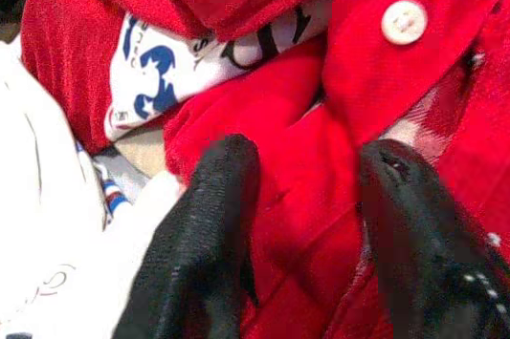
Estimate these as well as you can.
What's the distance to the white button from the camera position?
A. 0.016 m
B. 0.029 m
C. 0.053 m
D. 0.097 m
D

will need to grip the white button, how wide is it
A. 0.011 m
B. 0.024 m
A

